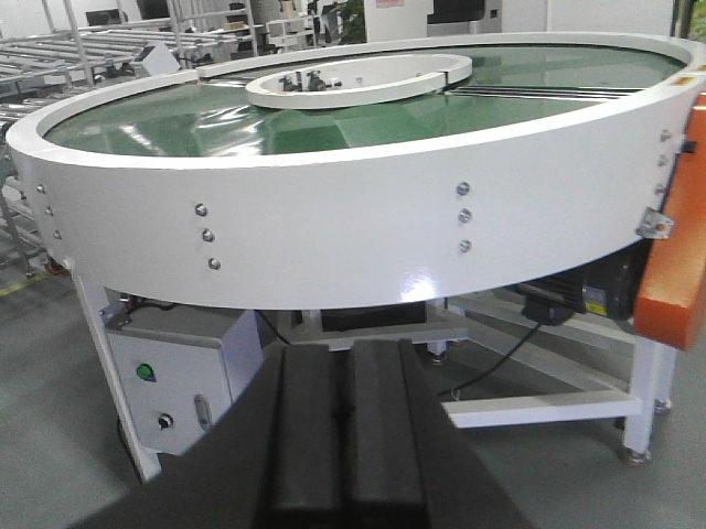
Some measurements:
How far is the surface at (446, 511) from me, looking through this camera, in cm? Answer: 7.1 centimetres.
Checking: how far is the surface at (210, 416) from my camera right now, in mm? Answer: 1042 millimetres.
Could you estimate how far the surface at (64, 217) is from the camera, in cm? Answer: 92.5 centimetres.
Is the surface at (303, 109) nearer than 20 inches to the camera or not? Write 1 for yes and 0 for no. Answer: 0
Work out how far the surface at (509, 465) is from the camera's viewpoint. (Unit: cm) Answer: 126.7 centimetres.
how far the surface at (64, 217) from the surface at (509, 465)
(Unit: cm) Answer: 108.0 centimetres.
